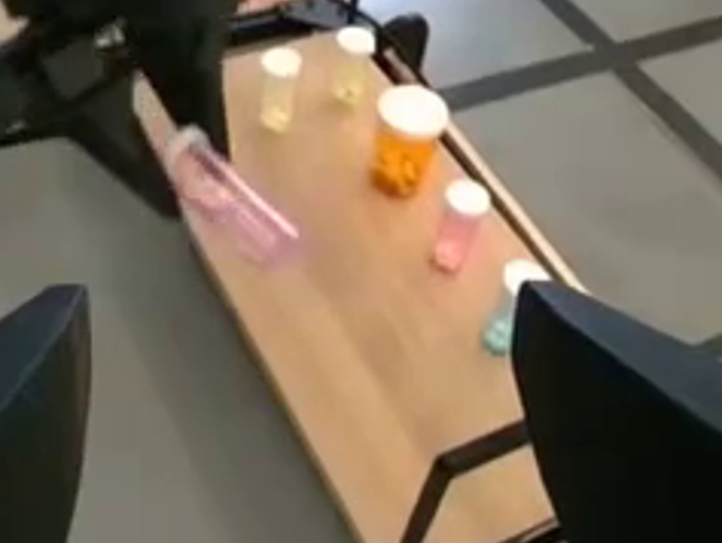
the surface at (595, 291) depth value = 1.848 m
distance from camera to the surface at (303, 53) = 0.762 m
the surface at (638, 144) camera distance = 2.112 m
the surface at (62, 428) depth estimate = 0.092 m
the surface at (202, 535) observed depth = 0.562 m
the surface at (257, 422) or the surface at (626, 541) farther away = The surface at (257, 422)
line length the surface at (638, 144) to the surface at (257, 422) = 1.665 m
